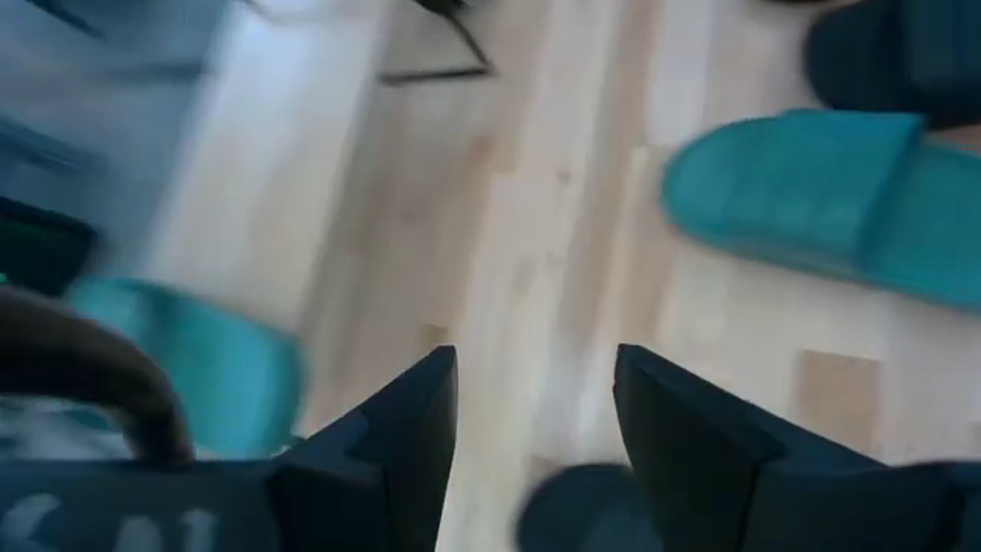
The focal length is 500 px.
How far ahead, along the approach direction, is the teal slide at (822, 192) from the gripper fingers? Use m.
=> approx. 0.192 meters
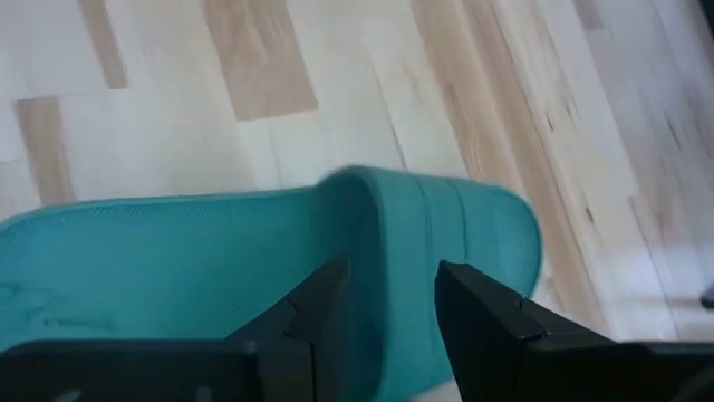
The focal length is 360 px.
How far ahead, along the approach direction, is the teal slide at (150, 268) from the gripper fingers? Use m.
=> approx. 0.030 meters
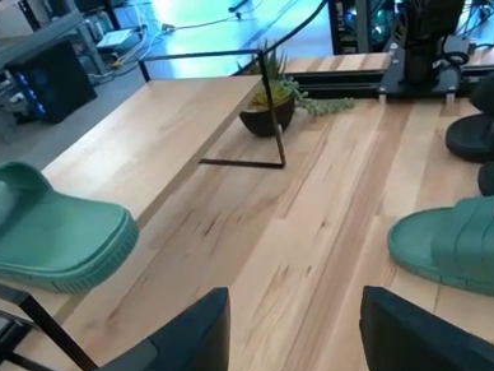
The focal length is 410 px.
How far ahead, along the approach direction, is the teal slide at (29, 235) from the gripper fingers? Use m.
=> approx. 0.230 meters
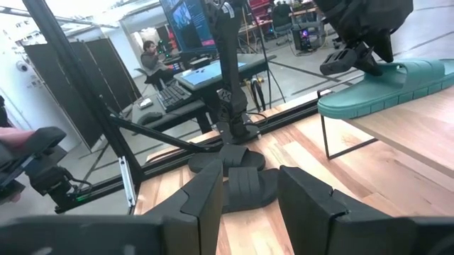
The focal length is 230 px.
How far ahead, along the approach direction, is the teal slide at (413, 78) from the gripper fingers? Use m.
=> approx. 0.302 meters
